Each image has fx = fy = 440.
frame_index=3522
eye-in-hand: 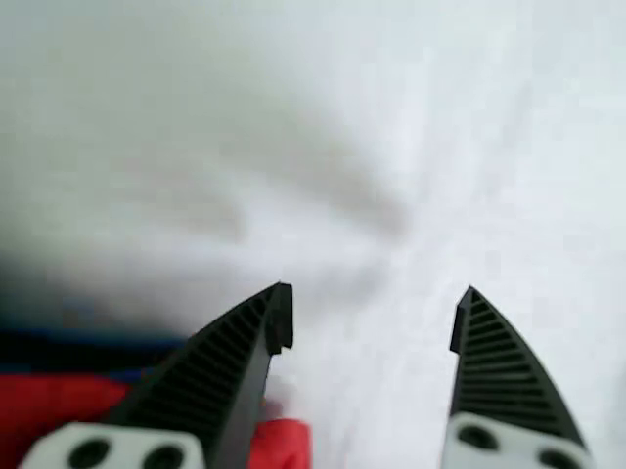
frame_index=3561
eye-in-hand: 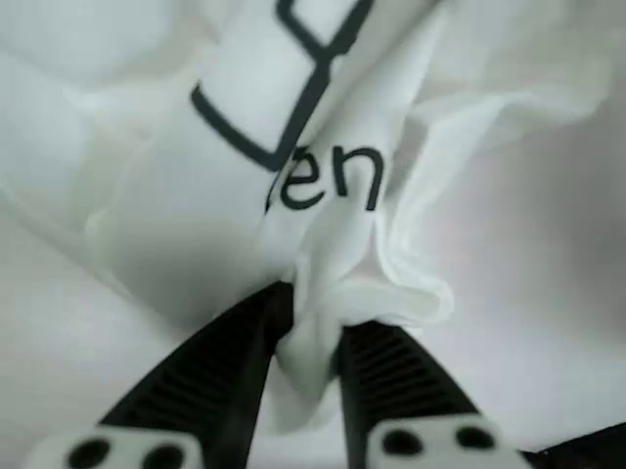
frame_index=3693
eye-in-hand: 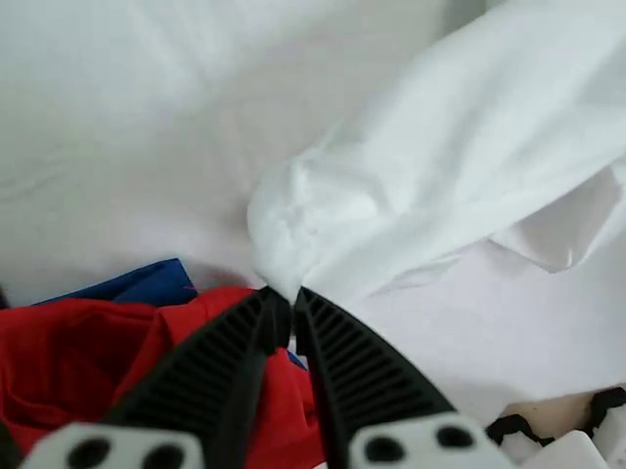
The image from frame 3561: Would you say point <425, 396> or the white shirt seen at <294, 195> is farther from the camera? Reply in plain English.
Farther: the white shirt seen at <294, 195>
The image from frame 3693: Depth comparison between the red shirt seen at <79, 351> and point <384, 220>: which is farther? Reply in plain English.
The red shirt seen at <79, 351> is the more distant one.
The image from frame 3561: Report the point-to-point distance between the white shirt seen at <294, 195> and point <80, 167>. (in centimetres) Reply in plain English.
I get 7 cm.
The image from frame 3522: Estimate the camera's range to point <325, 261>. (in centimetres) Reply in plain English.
Somewhere near 14 cm.
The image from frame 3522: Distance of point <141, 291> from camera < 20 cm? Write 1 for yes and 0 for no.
1
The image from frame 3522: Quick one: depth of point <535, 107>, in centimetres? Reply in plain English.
The camera is 12 cm from point <535, 107>.
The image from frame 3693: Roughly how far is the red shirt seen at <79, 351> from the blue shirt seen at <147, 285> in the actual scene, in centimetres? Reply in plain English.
I'd say 4 cm.
